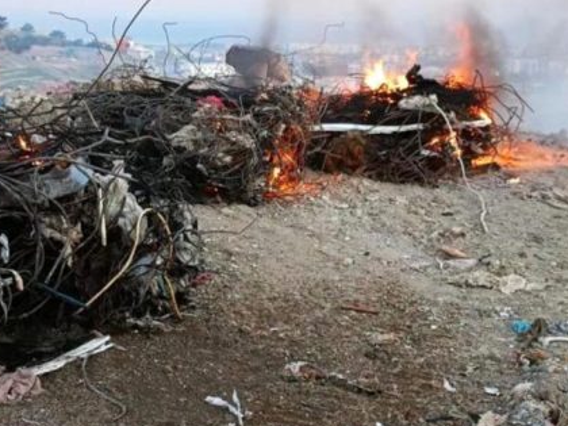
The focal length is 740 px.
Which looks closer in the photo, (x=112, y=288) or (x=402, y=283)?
(x=112, y=288)

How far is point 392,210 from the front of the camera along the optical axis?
8.29 metres

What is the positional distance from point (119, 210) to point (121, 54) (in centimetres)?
416

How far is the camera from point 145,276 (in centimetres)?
441

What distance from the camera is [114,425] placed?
11.3 feet

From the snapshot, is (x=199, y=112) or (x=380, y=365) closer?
(x=380, y=365)

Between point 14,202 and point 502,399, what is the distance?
9.13ft

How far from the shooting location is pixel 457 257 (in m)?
6.79

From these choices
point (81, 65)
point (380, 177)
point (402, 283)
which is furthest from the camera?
point (81, 65)

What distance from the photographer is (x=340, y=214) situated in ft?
25.8

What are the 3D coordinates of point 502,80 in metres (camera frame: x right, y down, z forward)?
(4.18, -2.54, 14.22)

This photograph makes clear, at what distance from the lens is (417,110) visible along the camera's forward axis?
9.98 metres

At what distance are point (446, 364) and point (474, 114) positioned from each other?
282 inches

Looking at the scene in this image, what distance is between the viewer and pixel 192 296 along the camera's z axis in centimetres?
500

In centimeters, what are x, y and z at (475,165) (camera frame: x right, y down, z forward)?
(278, -69, 1080)

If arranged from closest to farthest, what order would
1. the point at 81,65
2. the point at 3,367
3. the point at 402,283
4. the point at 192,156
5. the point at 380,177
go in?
the point at 3,367 → the point at 402,283 → the point at 192,156 → the point at 380,177 → the point at 81,65

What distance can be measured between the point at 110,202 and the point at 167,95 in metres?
3.84

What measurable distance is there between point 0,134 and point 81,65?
10.7 m

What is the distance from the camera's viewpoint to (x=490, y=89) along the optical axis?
11521 millimetres

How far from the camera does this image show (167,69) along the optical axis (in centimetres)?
910

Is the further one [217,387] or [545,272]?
[545,272]

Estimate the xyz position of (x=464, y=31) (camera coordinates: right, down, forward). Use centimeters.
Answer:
(347, -348, 1426)

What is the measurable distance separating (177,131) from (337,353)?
3.64 meters
